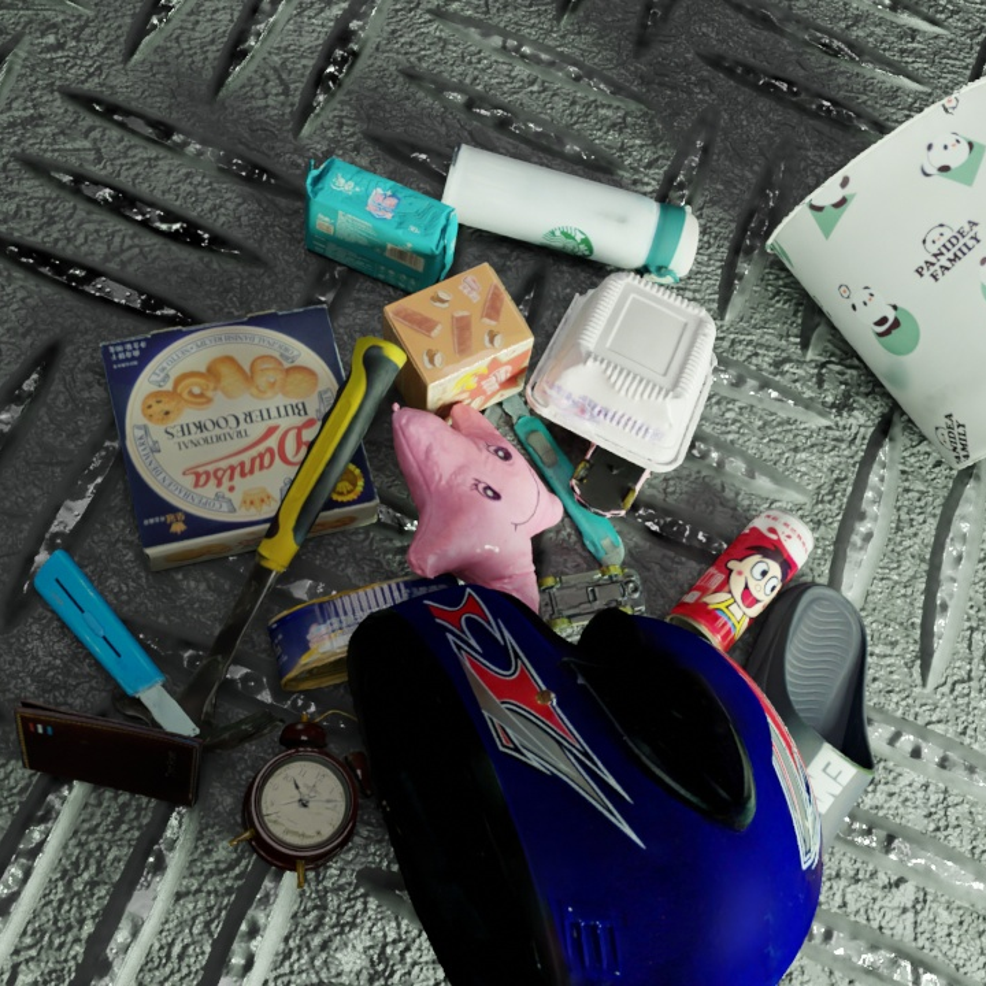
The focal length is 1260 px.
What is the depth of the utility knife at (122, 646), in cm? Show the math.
Edges: (47, 557), (191, 736)
Real size parallel to the image plane: about 16.2 cm
Size in the image = sqrt((191 - 47)^2 + (736 - 557)^2) = 230 px
Distance = focal length * real size / size in the image = 1260 * 16.2 / 230 = 88.7 cm
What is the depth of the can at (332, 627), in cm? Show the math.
Edges: (268, 632), (459, 583)
Real size parallel to the image plane: about 14.5 cm
Size in the image = sqrt((459 - 268)^2 + (632 - 583)^2) = 197 px
Distance = focal length * real size / size in the image = 1260 * 14.5 / 197 = 92.7 cm
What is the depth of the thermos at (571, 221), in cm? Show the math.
Edges: (445, 181), (696, 254)
Real size parallel to the image plane: about 22.7 cm
Size in the image = sqrt((696 - 445)^2 + (254 - 181)^2) = 261 px
Distance = focal length * real size / size in the image = 1260 * 22.7 / 261 = 109.6 cm
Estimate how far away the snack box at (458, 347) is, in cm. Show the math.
Edges: (397, 384), (529, 325)
Real size parallel to the image plane: about 11.5 cm
Size in the image = sqrt((529 - 397)^2 + (384 - 325)^2) = 145 px
Distance = focal length * real size / size in the image = 1260 * 11.5 / 145 = 99.9 cm
